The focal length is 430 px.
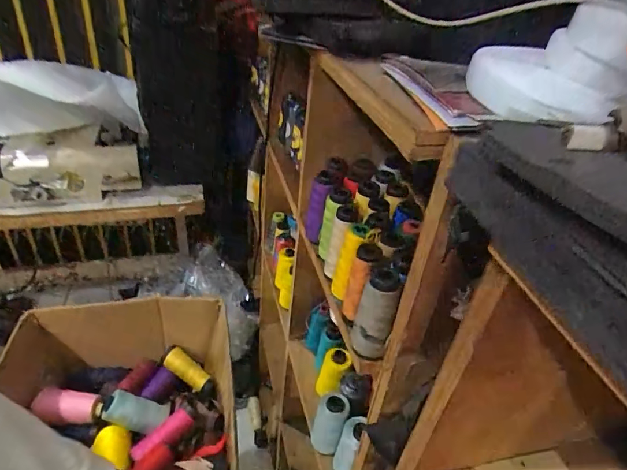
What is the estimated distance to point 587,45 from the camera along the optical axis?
388 millimetres

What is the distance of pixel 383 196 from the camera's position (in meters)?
0.609

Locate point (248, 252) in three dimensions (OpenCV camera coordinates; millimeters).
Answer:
(-240, 63, 1595)

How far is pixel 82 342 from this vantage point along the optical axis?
0.883 metres

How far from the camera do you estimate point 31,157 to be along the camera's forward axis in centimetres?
114.1

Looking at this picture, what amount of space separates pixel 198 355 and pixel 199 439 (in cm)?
16.8

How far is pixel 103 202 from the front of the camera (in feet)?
3.921

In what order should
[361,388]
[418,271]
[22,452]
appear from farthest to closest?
[361,388], [418,271], [22,452]

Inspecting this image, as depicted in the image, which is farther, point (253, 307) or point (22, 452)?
point (253, 307)

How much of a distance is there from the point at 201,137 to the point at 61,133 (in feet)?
1.364

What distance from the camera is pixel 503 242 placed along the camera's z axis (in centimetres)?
24.2

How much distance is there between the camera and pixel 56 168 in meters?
1.168

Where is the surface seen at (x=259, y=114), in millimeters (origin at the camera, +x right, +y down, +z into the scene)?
(-156, -348, 1235)

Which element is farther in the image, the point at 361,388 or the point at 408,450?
the point at 361,388

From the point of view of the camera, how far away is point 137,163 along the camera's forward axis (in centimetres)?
121.9

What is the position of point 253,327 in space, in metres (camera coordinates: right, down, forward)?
(-0.194, 0.300, 1.388)

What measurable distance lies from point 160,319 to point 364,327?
0.521 m

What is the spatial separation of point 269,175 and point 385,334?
76.1 centimetres

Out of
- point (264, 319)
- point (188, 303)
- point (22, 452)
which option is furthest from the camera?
point (264, 319)

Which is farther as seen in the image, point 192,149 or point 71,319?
point 192,149

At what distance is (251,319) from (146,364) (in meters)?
0.521

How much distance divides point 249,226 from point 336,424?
37.06 inches

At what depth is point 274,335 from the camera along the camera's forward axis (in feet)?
4.497
